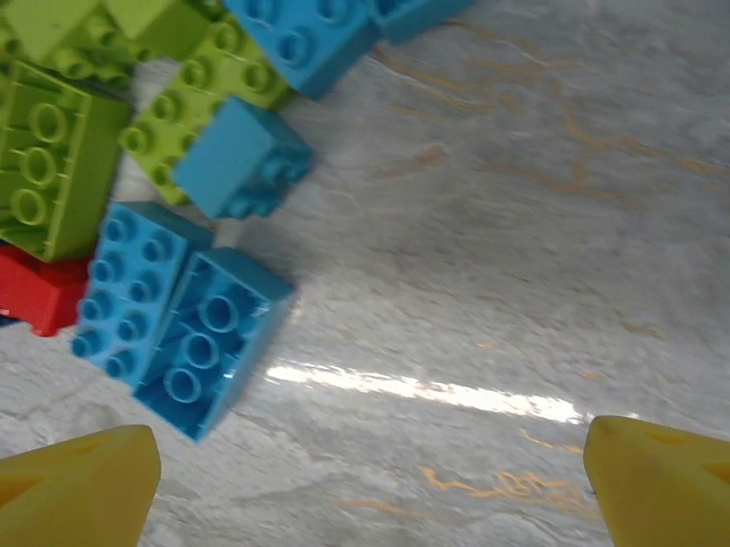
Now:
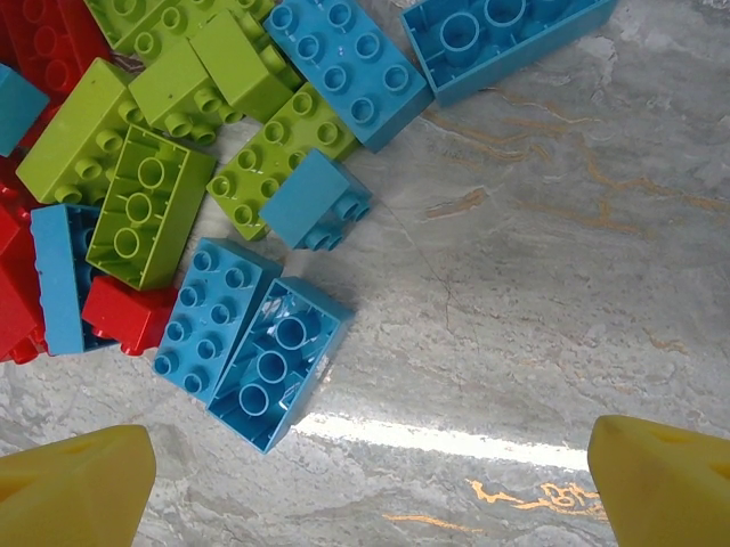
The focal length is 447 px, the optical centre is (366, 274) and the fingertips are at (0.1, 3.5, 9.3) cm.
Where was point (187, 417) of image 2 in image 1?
[122, 397]
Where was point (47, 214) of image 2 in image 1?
out of view
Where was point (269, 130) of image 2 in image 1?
[187, 72]
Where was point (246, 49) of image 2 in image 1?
out of view
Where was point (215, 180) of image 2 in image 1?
[126, 132]
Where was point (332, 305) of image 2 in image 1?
[266, 282]
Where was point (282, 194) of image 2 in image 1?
[196, 153]
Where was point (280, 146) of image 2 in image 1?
[200, 92]
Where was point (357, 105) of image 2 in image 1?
[286, 41]
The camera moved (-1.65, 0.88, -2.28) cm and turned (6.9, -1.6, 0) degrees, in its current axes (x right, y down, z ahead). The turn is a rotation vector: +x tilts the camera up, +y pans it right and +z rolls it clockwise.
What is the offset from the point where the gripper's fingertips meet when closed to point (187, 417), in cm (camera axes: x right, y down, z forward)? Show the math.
In image 1: (122, 397)
Lens distortion: small
Corrected for the turn = (122, 397) rotated by (-6.9, 1.6, 0) degrees = (128, 455)
Disparity in x = 128 - 187 = -59 px
Pixels from centre = 128 - 366 = -238 px
Depth = (focal length * move right - pixels from centre * move ahead) / disparity = (447 * (-1.65) - (-238) * (-2.28)) / (-59) = (-737.55 - 542.64) / (-59) = -1280.19 / (-59) = 21.7 cm
Right of the camera = (x - centre x) * depth / focal length = (187 - 366) * 21.7 / 447 = -8.7 cm
Down from the camera = (y - centre y) * depth / focal length = (417 - 274) * 21.7 / 447 = 6.9 cm
Offset = (right, down, depth) - fingertips = (-8.7, 6.9, 21.7) - (0.1, 3.5, 9.3) = (-8.8, 3.4, 12.4) cm
Is that point where the fingertips would close? no
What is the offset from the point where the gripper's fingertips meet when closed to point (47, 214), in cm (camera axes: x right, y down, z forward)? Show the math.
In image 1: out of view, so can't triangulate
Depth: about 18.6 cm
Right of the camera: about -13.5 cm
Down from the camera: about -2.5 cm
Offset = (right, down, depth) - fingertips = (-13.5, -2.5, 18.6) - (0.1, 3.5, 9.3) = (-13.6, -6.0, 9.3) cm
Is that point where the fingertips would close? no
